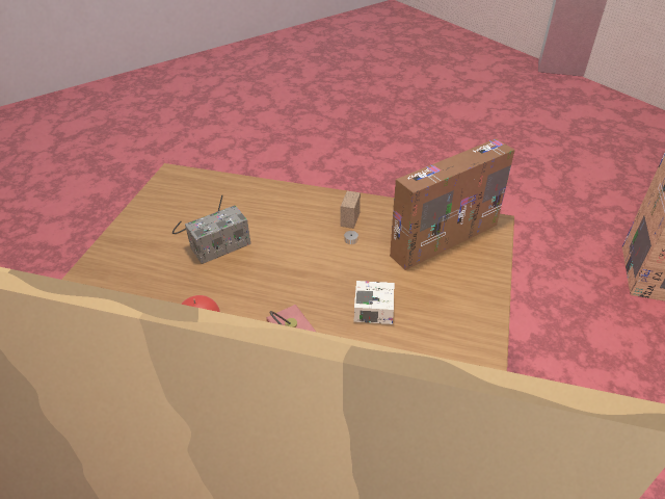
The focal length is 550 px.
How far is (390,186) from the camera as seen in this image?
259.9 cm

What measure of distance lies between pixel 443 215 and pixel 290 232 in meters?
0.366

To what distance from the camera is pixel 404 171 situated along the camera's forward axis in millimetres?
2692

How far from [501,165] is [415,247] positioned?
0.257m

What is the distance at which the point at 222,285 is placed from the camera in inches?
47.04

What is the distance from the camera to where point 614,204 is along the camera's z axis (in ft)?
8.126

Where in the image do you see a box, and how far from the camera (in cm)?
(218, 234), 122.1 cm

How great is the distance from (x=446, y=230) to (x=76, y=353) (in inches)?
35.62

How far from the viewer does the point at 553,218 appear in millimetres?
2407

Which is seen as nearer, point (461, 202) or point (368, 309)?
point (368, 309)

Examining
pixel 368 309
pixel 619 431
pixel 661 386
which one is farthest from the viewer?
pixel 661 386

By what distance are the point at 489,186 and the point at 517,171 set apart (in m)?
1.582

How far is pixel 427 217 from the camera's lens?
3.780 ft

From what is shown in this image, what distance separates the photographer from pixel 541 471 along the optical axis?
1.251 ft

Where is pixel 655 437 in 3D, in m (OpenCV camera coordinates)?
(0.190, 0.110, 0.326)

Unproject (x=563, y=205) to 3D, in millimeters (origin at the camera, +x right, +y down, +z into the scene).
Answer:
(1033, -197, 2476)

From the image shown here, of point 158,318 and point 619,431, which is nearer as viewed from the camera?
point 619,431

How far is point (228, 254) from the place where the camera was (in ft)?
4.161
